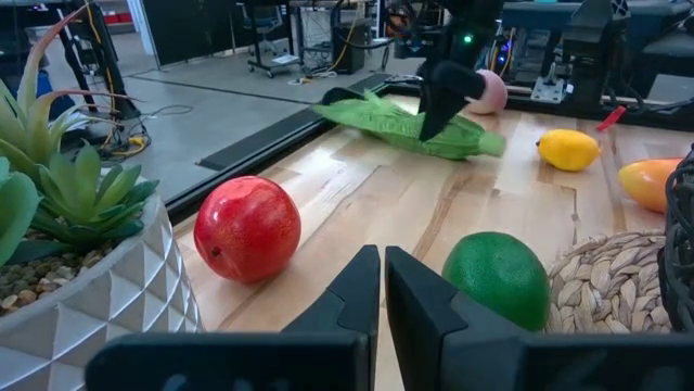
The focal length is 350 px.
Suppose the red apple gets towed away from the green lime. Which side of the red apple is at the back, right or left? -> right
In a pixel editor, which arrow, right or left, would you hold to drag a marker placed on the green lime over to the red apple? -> left
